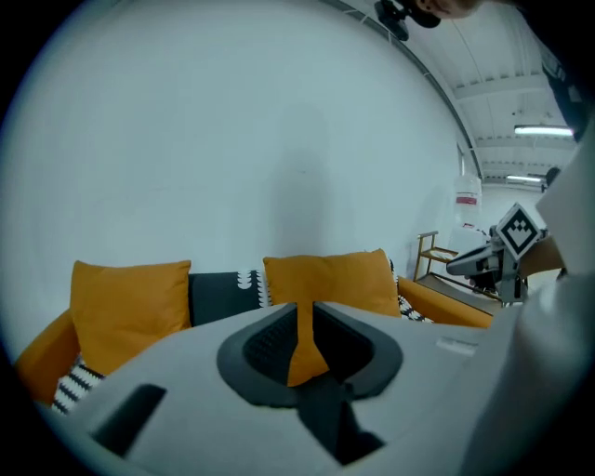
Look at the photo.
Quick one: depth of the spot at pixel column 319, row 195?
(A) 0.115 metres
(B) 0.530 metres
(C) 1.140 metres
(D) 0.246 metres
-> B
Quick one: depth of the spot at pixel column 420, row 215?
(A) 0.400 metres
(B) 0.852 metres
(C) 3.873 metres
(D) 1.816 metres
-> B
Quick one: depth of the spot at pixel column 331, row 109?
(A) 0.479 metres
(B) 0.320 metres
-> A
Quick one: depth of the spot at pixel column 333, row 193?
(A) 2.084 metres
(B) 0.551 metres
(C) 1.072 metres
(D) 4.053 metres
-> B
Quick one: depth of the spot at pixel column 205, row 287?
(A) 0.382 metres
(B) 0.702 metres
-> A
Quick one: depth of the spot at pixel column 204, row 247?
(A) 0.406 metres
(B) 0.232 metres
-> A
